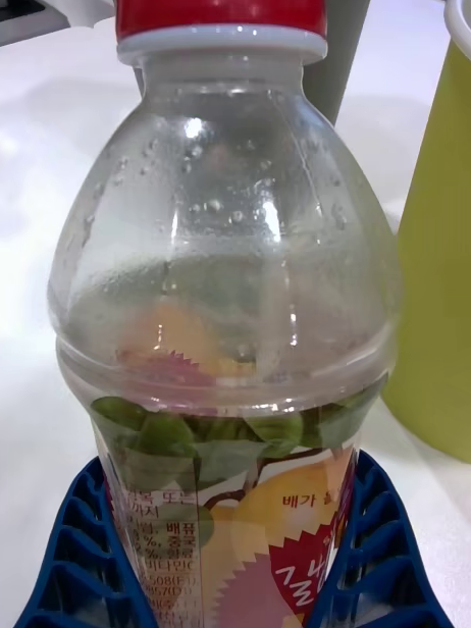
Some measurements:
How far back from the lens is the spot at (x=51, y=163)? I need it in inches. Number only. 19.4
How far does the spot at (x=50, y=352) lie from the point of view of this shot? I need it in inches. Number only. 12.8
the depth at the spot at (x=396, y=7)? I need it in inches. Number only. 31.3
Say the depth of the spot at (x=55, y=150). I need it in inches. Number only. 20.1
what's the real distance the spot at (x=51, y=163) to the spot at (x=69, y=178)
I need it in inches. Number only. 1.8
